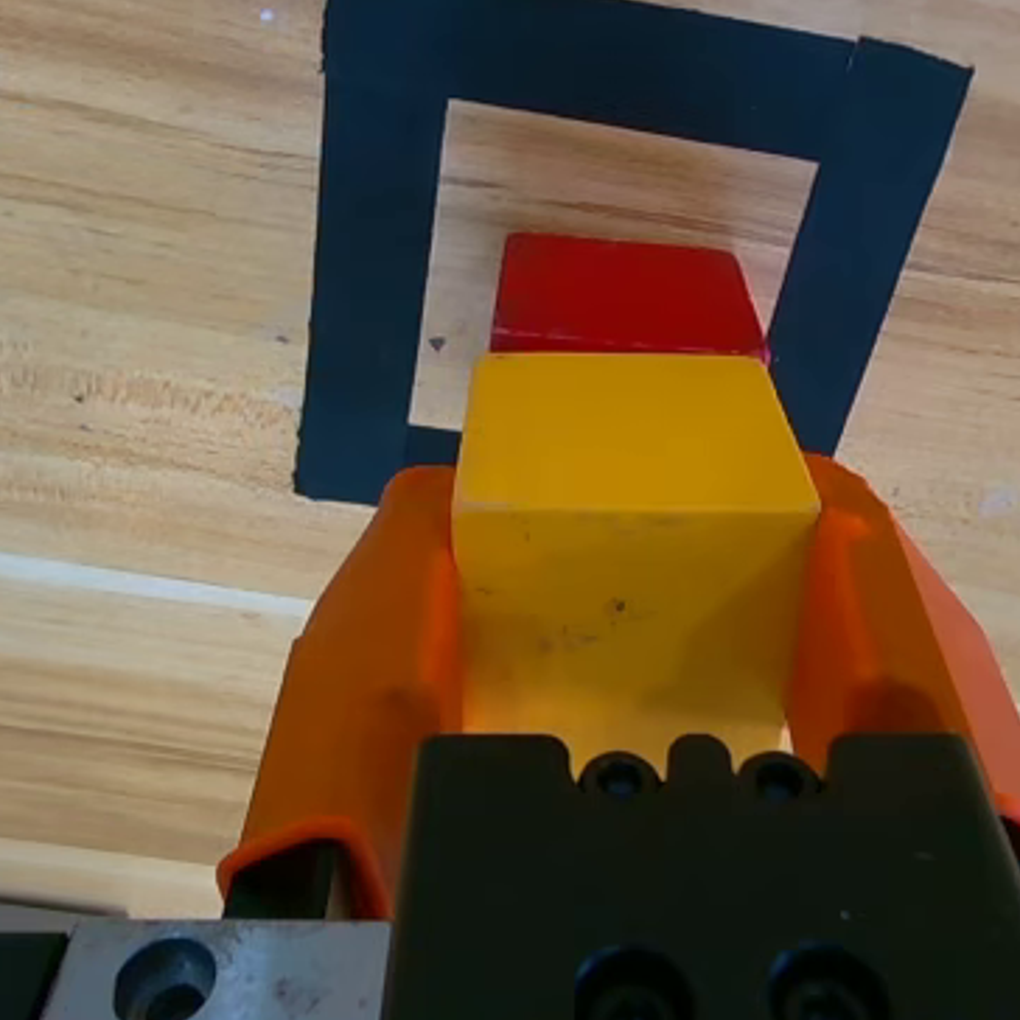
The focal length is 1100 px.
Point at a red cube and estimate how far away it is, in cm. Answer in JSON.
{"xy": [626, 295], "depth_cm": 17.1}
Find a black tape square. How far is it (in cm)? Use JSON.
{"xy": [379, 245], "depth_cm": 19.1}
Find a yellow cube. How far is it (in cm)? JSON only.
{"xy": [631, 511], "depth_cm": 12.0}
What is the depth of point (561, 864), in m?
0.072
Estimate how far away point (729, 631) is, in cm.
13.0
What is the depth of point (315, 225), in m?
0.190
